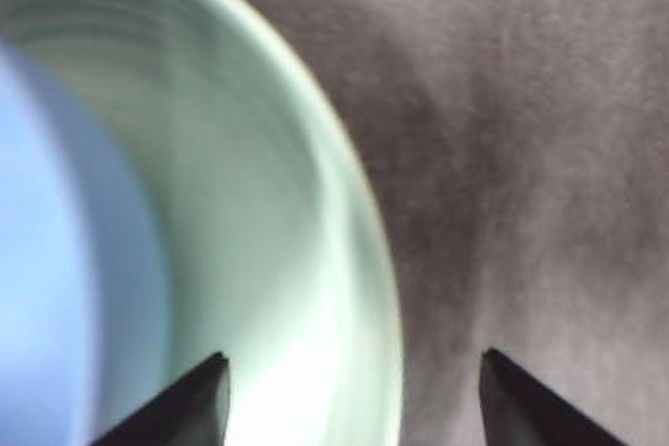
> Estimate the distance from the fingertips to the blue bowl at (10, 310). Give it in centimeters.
12.4 cm
